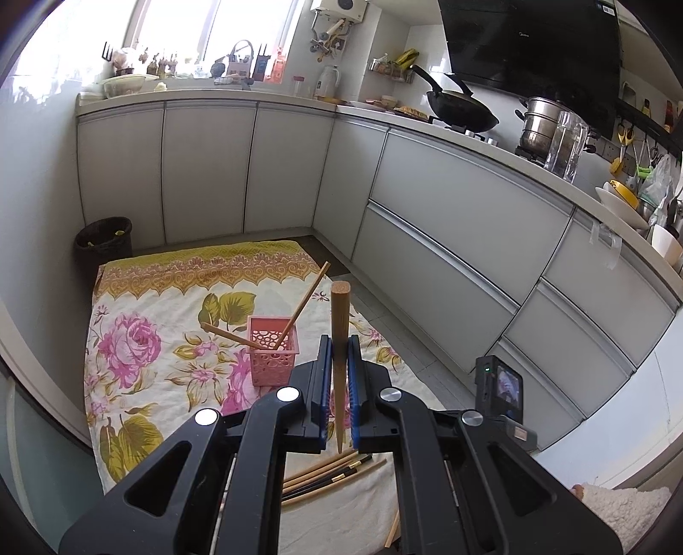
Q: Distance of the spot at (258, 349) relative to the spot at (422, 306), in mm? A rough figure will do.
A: 718
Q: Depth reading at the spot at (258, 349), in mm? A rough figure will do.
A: 368
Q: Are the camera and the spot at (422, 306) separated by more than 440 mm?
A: yes
